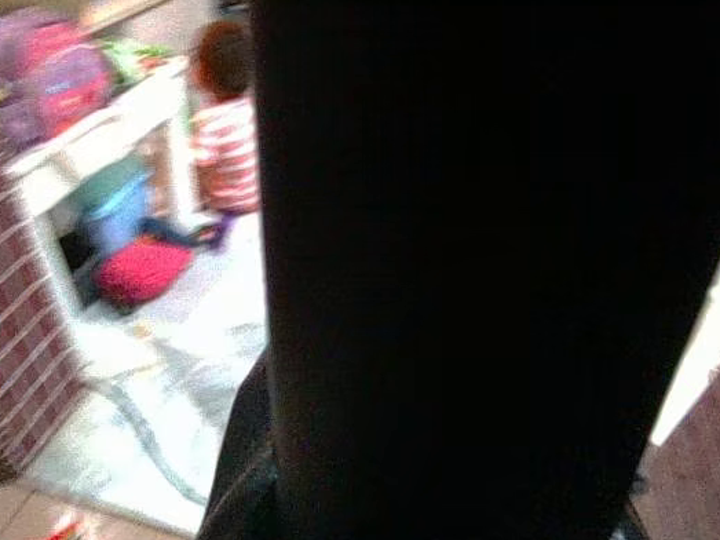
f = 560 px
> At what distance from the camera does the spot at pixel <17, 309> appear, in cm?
74.0 cm
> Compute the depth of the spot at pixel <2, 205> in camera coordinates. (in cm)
67.2 cm
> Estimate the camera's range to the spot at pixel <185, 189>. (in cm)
120.0 cm
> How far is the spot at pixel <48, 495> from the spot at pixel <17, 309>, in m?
0.281 m
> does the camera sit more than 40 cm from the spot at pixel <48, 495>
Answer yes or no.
yes
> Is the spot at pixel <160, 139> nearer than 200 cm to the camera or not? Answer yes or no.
yes
